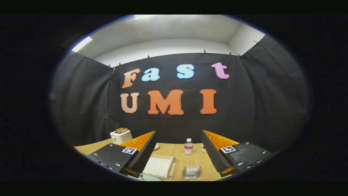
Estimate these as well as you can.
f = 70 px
Find the distance between pixel (x=226, y=111) and the camera. I need it in cm. Reply in plain English. Answer: Somewhere near 60.6 cm.
Is it the white cap at (x=188, y=140) or pixel (x=211, y=88) that's closer to the camera? Reply in plain English. Answer: That's the white cap at (x=188, y=140).
What's the distance between the white cap at (x=188, y=140) and pixel (x=211, y=88)? I need it in cm. Reply in plain English. Answer: About 55.3 cm.
